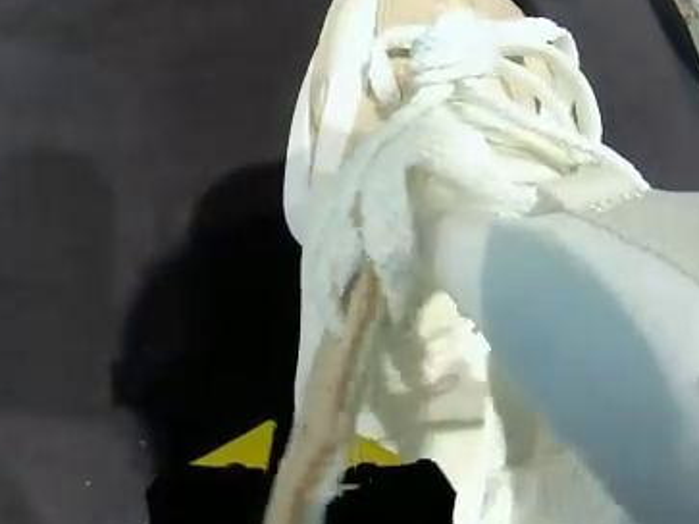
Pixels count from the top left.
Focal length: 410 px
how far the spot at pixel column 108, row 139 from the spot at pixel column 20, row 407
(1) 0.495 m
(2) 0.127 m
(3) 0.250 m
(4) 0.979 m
(2) 0.127 m

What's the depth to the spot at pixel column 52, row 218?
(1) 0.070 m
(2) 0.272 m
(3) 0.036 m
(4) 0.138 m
(4) 0.138 m

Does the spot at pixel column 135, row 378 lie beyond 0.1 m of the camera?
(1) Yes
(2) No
(1) Yes

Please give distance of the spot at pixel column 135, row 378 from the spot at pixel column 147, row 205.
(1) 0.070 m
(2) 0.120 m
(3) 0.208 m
(1) 0.070 m

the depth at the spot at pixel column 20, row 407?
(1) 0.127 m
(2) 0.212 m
(1) 0.127 m

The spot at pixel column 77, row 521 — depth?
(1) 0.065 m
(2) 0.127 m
(2) 0.127 m

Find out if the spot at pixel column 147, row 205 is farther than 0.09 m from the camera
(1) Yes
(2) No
(1) Yes

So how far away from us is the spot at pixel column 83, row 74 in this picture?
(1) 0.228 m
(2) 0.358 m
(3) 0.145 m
(3) 0.145 m

